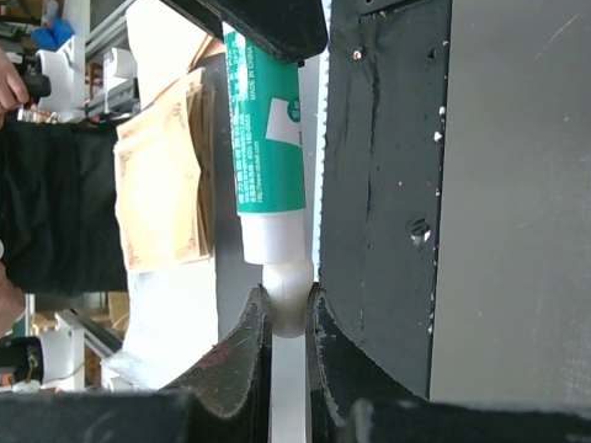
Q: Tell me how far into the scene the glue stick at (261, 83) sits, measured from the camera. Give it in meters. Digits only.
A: 0.121
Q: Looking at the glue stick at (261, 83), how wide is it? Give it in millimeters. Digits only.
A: 18
